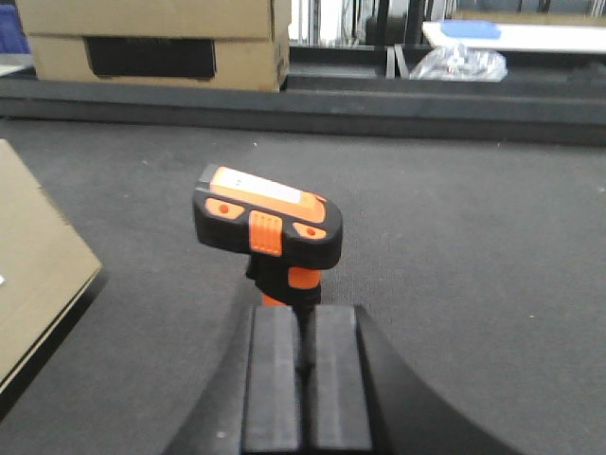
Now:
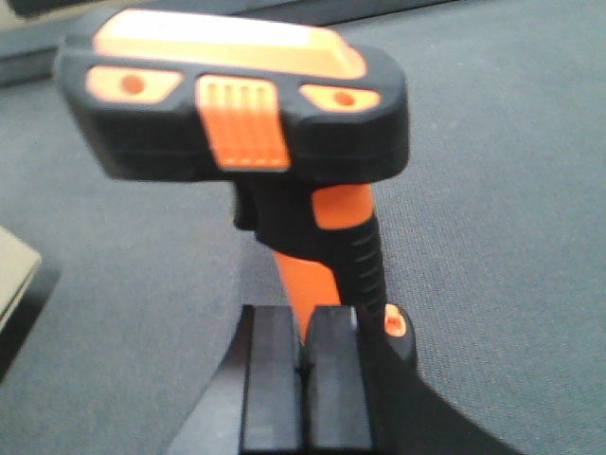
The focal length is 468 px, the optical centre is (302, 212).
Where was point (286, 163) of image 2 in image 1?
[280, 253]
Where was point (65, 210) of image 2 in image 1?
[113, 236]
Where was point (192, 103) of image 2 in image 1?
[246, 221]
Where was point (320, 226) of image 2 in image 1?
[290, 285]
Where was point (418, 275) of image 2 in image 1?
hidden
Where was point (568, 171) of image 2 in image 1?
[460, 285]
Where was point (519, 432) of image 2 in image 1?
hidden
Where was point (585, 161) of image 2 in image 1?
[473, 281]
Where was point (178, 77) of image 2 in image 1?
[243, 209]
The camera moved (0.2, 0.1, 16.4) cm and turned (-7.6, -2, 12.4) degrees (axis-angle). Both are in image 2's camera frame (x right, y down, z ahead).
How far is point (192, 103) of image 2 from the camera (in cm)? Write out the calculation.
Same point in image 1: (246, 221)
Lens distortion: small
Without the rotation = (246, 221) rotated by (7.6, 2, -12.4) degrees = (259, 169)
Parallax in x = 259 - 192 = 67 px
Pixels from centre = 259 - 302 = -43 px
Depth = (focal length * move right - pixels from centre * move ahead) / parallax = (468 * 0.2 - (-43) * 16.4) / 67 = (93.6 - (-705.2)) / 67 = 798.8 / 67 = 11.9 cm
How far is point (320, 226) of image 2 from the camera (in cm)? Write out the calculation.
Same point in image 1: (290, 285)
Lens distortion: small
Without the rotation = (290, 285) rotated by (7.6, 2, -12.4) degrees = (315, 222)
Parallax in x = 315 - 320 = -5 px, too small to triangulate
Estimated depth: about 17.2 cm
